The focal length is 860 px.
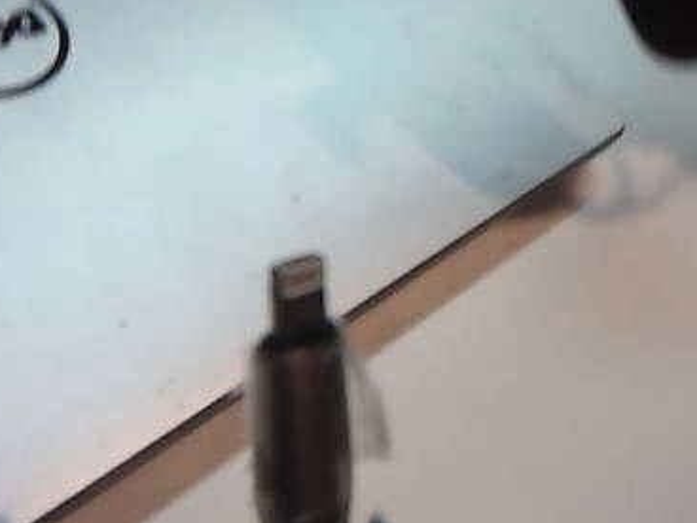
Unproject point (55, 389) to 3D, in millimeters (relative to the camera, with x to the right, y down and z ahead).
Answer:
(-62, 27, 190)

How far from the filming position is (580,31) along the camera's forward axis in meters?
0.326

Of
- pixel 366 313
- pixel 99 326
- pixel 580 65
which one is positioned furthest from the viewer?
pixel 580 65

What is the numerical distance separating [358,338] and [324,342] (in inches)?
6.23

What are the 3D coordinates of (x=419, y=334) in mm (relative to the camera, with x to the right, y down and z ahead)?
(20, 21, 242)

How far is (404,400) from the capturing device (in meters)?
0.232

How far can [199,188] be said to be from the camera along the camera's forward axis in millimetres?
224

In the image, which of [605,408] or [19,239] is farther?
[605,408]

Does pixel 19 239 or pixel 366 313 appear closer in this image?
pixel 19 239

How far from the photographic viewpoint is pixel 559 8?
1.078 feet

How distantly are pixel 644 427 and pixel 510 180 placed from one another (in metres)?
0.082

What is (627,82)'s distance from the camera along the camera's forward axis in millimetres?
320

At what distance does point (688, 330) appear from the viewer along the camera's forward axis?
0.270 meters

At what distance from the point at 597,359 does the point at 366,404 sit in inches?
2.97

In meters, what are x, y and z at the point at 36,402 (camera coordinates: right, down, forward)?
(-0.065, 0.029, 0.188)

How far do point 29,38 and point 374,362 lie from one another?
125mm

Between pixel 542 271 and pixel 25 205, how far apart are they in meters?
0.148

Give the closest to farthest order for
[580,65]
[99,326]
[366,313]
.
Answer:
[99,326]
[366,313]
[580,65]

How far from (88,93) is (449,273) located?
0.366ft

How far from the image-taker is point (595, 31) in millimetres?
328

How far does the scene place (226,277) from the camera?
21.4 centimetres

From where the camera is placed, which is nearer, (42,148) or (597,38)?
(42,148)

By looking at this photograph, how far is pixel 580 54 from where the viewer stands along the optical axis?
32.0 cm
